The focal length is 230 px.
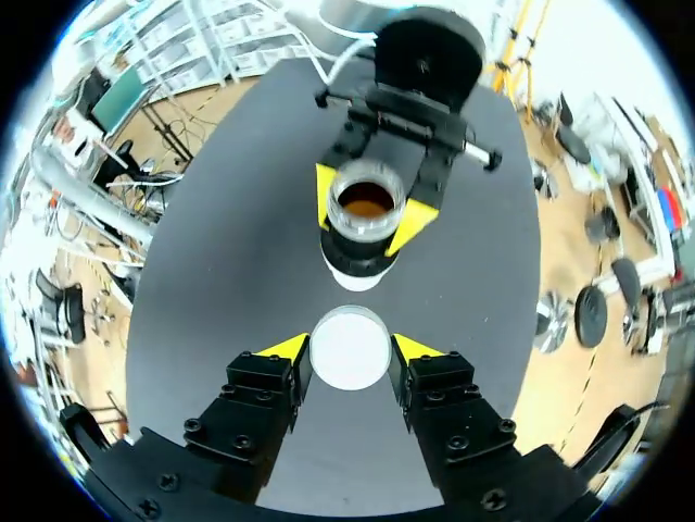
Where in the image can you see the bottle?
(367, 210)

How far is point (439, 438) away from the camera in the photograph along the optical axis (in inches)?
1.67

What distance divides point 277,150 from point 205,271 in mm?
234

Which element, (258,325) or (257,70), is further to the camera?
(257,70)

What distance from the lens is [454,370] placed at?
0.232 feet

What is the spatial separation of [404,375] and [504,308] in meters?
0.262

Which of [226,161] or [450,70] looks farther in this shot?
[226,161]

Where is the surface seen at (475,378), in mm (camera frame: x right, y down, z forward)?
(160, 160, 236)

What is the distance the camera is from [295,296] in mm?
284

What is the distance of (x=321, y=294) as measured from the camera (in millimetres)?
283

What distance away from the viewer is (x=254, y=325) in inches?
10.82

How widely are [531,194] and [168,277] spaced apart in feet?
2.164

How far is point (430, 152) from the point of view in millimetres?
135

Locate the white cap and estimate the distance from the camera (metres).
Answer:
[349, 347], 0.094 metres

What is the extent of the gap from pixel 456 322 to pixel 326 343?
0.225 metres

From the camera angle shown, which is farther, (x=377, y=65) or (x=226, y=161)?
(x=226, y=161)

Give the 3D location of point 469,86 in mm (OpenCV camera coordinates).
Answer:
(71, -102, 96)

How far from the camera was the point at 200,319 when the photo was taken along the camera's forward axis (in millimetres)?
280

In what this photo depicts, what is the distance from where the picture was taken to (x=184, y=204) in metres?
0.342
